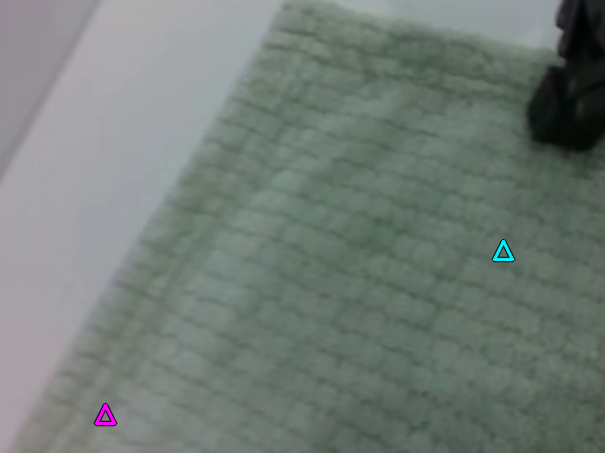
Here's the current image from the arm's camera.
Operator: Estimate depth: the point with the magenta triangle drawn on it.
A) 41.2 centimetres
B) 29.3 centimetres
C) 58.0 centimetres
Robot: B)
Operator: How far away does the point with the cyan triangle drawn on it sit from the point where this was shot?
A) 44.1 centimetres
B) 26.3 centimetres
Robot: B)
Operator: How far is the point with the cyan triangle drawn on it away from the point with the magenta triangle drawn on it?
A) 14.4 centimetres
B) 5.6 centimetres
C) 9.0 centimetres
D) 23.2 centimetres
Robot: A)
